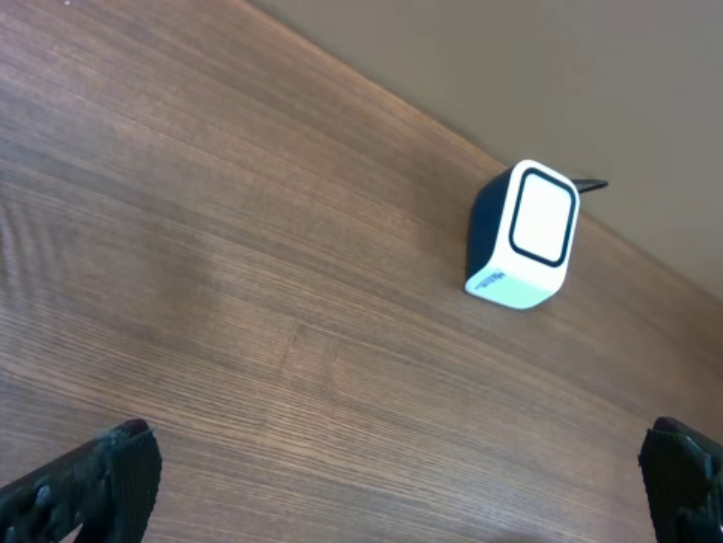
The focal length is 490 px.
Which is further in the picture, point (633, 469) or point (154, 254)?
point (633, 469)

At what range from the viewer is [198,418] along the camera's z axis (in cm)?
33.8

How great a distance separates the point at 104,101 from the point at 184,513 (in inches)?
11.87

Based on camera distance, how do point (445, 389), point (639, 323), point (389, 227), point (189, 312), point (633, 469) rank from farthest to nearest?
point (639, 323), point (633, 469), point (389, 227), point (445, 389), point (189, 312)

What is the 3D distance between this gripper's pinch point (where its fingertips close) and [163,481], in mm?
275

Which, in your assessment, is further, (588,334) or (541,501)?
(588,334)

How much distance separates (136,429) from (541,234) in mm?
419

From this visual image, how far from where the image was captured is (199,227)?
1.262 feet

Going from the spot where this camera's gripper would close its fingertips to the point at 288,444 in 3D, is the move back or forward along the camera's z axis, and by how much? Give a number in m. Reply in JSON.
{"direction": "forward", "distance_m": 0.262}

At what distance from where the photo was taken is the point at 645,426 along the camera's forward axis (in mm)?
530

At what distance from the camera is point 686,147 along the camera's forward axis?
19.40 inches

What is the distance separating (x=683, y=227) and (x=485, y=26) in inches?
14.68

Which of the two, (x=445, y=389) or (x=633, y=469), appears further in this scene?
(x=633, y=469)

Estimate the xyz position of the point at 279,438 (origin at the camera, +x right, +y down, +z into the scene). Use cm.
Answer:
(-5.8, 11.9, 35.6)

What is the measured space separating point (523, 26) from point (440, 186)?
0.168 m

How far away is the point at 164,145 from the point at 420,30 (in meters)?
0.259

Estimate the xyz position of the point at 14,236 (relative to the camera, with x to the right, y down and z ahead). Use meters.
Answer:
(-0.221, -0.023, 0.329)

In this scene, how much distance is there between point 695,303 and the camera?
2.174 ft

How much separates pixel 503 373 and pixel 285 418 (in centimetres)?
21.9

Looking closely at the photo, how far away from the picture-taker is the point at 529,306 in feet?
1.595

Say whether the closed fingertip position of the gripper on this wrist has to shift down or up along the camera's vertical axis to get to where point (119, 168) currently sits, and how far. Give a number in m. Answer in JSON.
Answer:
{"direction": "up", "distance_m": 0.110}

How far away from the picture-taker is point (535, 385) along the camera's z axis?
1.568ft

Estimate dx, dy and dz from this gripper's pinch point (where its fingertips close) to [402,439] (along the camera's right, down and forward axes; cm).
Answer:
(2.7, 10.3, 30.1)

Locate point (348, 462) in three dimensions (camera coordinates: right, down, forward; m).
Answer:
(-0.009, 0.144, 0.370)

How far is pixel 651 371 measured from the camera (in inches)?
22.30

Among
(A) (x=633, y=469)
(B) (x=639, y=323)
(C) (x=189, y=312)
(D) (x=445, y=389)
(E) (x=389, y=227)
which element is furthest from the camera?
(B) (x=639, y=323)

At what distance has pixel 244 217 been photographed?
0.403m
